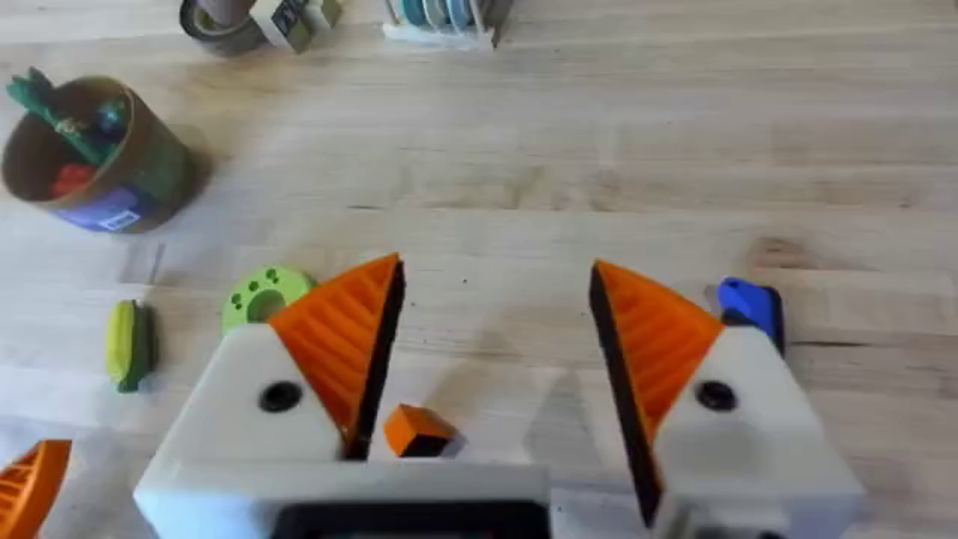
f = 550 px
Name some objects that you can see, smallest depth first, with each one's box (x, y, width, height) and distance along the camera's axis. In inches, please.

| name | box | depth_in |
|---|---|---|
| blue plastic object | [717, 277, 67, 76] | 15.3 |
| orange cube | [383, 404, 72, 53] | 15.7 |
| green toy vegetable | [106, 301, 51, 91] | 19.4 |
| green ring | [222, 265, 94, 69] | 19.4 |
| green toy vegetable | [6, 67, 106, 99] | 19.9 |
| brown cup | [3, 76, 192, 158] | 20.4 |
| red toy vegetable | [51, 163, 45, 36] | 20.7 |
| white dish rack | [383, 0, 129, 51] | 21.7 |
| black tape roll | [180, 0, 86, 57] | 24.5 |

